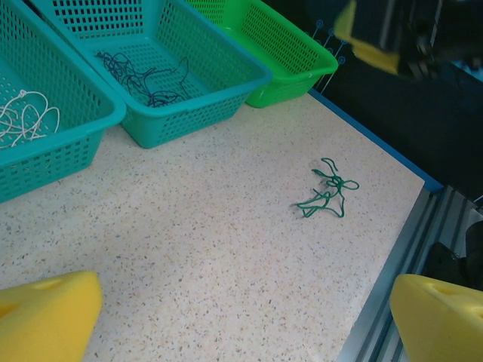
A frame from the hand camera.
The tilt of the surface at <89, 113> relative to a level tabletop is 76 degrees.
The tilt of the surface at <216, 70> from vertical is 10 degrees.
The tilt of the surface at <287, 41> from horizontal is 80 degrees.
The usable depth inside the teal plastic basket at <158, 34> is 4.0 inches.
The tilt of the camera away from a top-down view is 44 degrees.
